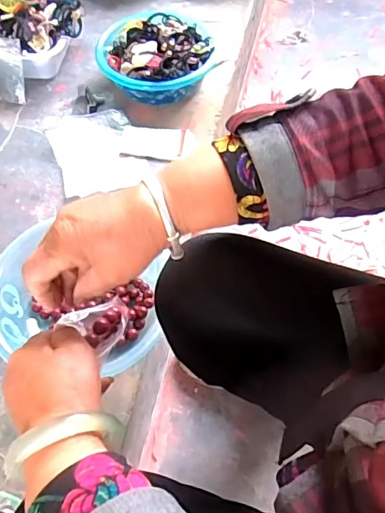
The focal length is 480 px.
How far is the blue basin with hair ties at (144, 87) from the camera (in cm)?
91.0
